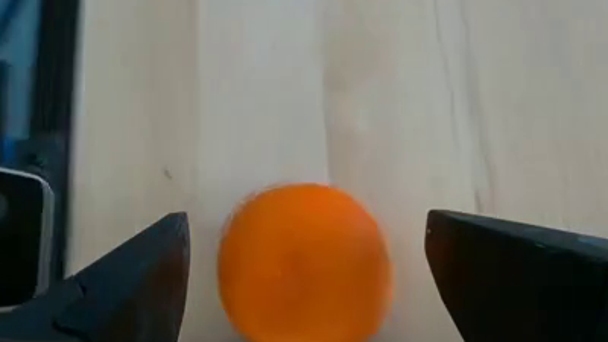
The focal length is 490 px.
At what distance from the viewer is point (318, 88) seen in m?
0.15

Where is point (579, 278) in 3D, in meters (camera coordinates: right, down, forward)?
(0.036, 0.014, 0.068)

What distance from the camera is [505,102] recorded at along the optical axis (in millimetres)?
138

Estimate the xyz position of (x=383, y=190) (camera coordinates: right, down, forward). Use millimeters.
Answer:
(22, 5, 143)

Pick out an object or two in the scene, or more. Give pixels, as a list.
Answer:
- small orange fruit (304, 271)

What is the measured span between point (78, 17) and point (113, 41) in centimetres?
2.2

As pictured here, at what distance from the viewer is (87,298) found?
6.7 cm

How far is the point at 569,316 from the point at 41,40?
0.20m

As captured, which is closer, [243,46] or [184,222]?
[184,222]

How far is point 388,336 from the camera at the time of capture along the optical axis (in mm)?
136

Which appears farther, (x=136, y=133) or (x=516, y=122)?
(x=136, y=133)

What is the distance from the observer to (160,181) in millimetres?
163

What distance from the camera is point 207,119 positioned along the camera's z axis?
162mm

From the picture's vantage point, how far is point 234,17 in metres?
0.17

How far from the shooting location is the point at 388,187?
142mm

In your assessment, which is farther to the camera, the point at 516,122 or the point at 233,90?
the point at 233,90
